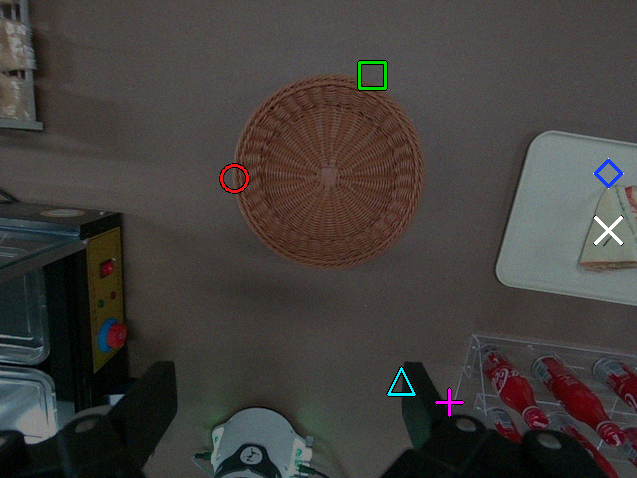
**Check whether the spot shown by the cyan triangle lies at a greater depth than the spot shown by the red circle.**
Yes.

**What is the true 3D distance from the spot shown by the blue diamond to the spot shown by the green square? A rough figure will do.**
419 millimetres.

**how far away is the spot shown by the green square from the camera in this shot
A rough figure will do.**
605 millimetres.

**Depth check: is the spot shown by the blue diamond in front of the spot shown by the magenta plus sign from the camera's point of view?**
Yes.

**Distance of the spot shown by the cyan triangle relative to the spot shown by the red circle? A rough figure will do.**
486 millimetres.

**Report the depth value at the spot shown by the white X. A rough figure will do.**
649 millimetres.

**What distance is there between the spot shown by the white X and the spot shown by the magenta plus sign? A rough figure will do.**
418 millimetres.

